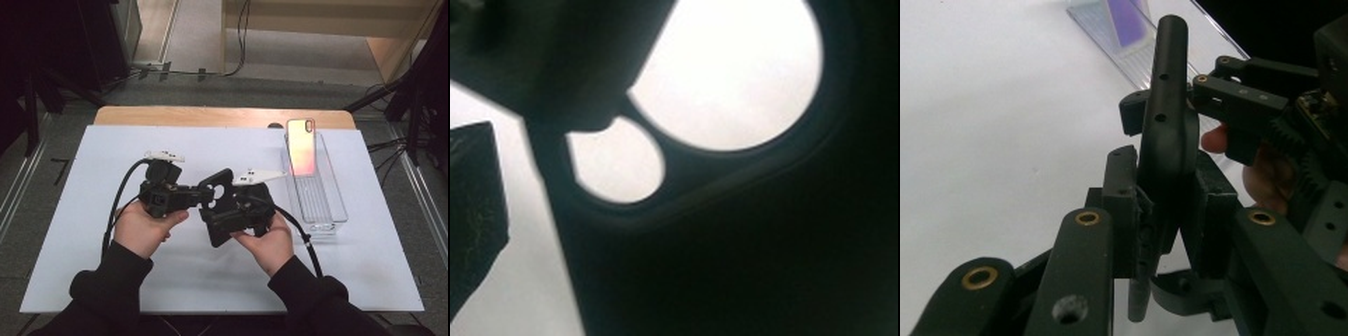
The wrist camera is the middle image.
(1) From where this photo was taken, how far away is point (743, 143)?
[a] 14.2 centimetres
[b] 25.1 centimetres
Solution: [b] 25.1 centimetres
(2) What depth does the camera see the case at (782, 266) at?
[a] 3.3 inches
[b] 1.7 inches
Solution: [a] 3.3 inches
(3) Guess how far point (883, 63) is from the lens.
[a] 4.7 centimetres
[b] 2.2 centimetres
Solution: [a] 4.7 centimetres
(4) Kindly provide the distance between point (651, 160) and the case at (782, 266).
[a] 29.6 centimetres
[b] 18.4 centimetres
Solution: [b] 18.4 centimetres
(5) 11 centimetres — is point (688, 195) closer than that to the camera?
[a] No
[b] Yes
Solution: [b] Yes
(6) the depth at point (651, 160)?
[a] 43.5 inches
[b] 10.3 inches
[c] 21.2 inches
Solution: [b] 10.3 inches
